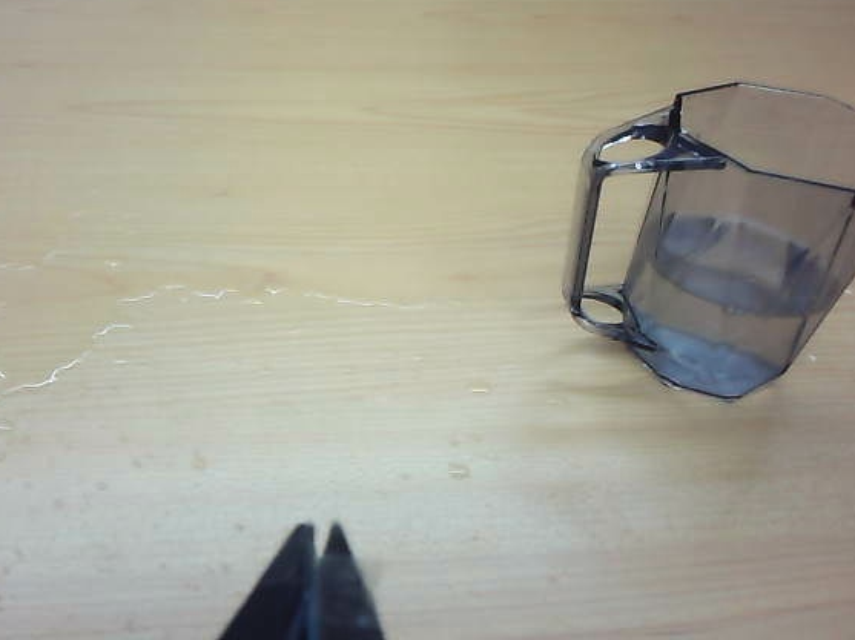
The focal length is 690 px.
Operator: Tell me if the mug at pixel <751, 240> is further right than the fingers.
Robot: Yes.
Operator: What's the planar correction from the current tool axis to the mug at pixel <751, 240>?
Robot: 5.0 inches to the right, then 0.9 inches down.
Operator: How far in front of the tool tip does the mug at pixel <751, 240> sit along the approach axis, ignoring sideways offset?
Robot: 5.6 inches.
